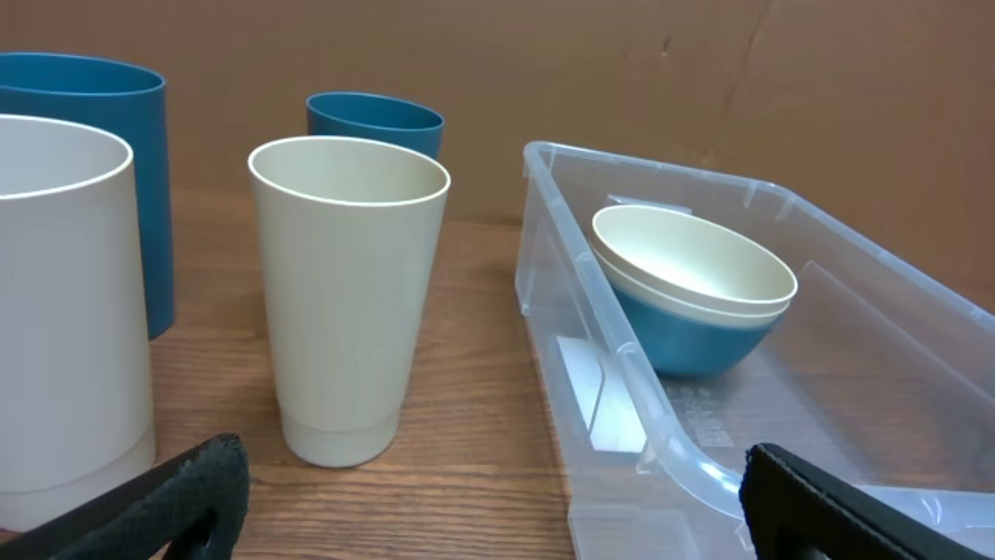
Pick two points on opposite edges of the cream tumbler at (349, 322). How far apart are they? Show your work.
True size ~ 18.0 cm
Edges: (349, 137), (349, 465)
Apparent size = 465 - 137 = 328 px
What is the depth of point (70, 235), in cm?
17.0
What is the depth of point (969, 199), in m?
0.702
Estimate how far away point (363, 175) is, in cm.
26.8
